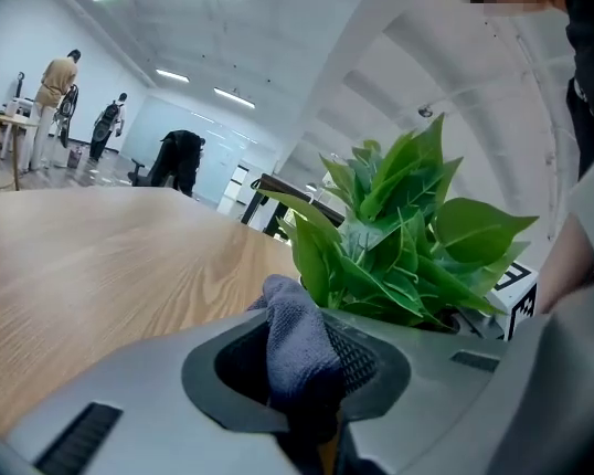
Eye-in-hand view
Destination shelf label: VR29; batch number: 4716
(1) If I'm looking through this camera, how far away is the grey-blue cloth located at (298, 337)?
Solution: 0.08 m.
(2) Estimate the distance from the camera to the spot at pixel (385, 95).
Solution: 2.29 m.
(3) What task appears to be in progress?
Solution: A gripper appears to be handling a cloth next to a leafy plant, possibly to wipe its leaves or the table.
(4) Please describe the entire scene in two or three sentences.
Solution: A grey gripper in the foreground has a bluish-grey cloth at its opening, beside a leafy green plant and a wooden tabletop. Several people are in the background of a bright room with white walls and ceiling lights, and part of another person is visible at the right edge. A white object with a black-and-white pattern is partly visible behind the plant.
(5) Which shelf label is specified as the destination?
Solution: Shelf label VR29.
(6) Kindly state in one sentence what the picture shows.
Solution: The picture shows a close view of a gripper with a cloth beside a green plant at a wooden table, with people in the room behind.
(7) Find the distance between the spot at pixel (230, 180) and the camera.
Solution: 4.87 m.
